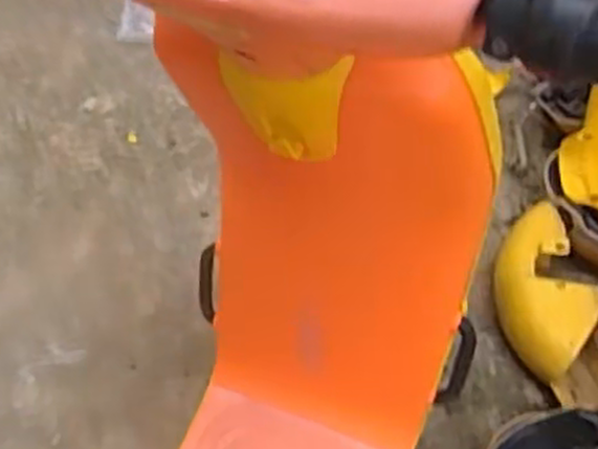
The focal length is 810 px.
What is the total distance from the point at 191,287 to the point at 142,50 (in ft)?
2.030

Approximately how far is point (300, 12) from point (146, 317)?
42.45 inches

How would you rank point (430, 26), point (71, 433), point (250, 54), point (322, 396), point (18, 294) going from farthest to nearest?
point (18, 294), point (71, 433), point (322, 396), point (250, 54), point (430, 26)

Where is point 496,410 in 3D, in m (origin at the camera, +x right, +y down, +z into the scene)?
(0.341, 0.325, 1.447)

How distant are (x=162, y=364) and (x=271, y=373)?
0.363m

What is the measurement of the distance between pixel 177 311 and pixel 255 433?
40.5cm

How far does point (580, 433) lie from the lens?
1.224m

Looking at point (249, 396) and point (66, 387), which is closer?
point (249, 396)

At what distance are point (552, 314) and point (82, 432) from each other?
820 mm

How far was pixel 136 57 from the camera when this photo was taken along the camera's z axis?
179.6 cm

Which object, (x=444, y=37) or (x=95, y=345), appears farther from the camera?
(x=95, y=345)

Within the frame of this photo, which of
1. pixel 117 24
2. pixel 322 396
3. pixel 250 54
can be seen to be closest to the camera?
pixel 250 54

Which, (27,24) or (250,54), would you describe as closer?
(250,54)

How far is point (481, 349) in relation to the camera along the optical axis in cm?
152.4

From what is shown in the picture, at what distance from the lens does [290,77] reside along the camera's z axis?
22.84 inches

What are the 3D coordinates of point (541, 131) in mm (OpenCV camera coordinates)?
(489, -187, 1732)

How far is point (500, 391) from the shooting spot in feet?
4.814

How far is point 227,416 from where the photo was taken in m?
1.103

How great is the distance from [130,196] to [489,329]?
0.733 metres

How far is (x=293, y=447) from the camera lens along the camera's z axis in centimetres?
107.2

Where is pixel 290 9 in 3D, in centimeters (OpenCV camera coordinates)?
(-0.5, -11.3, 43.8)

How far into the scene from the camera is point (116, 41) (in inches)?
71.34

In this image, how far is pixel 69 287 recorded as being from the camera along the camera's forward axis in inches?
58.60
